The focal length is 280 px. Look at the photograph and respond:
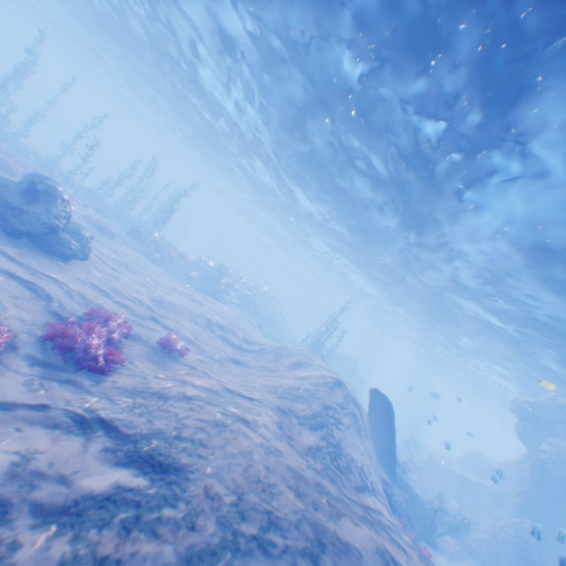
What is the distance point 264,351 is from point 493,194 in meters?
12.9

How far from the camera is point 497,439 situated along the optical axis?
75.8m

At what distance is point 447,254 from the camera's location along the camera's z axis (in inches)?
665

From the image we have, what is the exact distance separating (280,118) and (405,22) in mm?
9808

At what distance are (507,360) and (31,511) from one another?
31.0 meters

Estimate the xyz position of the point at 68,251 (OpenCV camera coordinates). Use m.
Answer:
(-8.66, -1.27, 11.43)

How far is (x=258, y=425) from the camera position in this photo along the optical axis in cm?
699

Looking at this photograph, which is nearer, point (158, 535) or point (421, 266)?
point (158, 535)

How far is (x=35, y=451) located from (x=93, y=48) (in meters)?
42.2

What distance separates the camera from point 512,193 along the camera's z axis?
10.4 meters

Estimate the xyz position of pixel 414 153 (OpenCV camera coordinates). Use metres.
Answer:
(5.60, -5.52, 12.06)

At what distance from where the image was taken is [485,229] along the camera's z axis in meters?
12.9

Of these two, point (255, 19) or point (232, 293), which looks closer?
point (255, 19)

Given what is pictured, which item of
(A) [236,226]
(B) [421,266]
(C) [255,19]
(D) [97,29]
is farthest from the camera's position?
(A) [236,226]

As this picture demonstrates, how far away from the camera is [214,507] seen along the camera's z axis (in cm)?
408

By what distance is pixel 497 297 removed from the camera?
672 inches

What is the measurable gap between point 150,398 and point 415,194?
14326mm

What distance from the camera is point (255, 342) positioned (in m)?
17.3

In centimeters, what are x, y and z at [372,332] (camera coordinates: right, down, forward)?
(2181, 1214, 6875)

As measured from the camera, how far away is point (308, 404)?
9.55m

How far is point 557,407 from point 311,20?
27887 millimetres

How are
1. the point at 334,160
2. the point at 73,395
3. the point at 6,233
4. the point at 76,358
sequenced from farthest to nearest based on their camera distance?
the point at 334,160, the point at 6,233, the point at 76,358, the point at 73,395

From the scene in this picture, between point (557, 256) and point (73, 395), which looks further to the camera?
point (557, 256)
